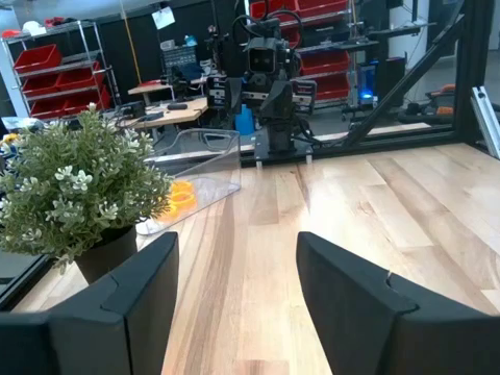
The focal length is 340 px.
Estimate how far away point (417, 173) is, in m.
0.589
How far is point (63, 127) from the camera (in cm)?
34.1
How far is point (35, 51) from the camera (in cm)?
435.1
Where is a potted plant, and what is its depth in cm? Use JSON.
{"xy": [82, 188], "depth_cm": 31.0}
